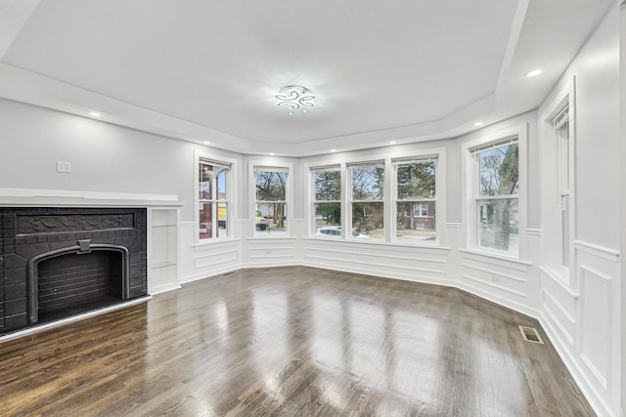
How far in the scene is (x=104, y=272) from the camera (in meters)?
3.90

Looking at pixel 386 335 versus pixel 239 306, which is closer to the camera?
pixel 386 335

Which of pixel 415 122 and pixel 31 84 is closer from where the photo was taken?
pixel 31 84

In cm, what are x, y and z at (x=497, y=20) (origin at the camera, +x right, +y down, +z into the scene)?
(135, -138, 205)

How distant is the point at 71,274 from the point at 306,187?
4168 mm

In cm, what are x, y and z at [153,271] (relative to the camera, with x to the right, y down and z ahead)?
(-252, 99, 442)

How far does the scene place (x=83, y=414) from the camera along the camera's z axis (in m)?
1.76

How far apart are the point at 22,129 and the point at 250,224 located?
3.69 meters

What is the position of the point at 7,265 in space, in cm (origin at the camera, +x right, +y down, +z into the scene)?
(-309, 57, 284)

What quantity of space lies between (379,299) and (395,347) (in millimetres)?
1357

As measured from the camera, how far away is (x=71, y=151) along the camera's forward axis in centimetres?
360

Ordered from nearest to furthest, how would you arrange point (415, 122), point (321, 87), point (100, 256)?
1. point (321, 87)
2. point (100, 256)
3. point (415, 122)

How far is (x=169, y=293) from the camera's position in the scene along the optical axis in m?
4.26

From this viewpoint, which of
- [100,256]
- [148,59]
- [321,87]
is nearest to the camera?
[148,59]

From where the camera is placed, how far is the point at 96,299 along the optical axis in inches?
149

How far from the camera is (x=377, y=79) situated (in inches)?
119

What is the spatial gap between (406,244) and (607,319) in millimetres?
3350

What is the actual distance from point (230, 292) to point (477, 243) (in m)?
3.90

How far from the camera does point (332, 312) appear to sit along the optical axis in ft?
11.4

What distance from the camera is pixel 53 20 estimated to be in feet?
6.91

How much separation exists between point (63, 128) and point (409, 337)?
4.74m

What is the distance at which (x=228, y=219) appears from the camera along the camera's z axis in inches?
231
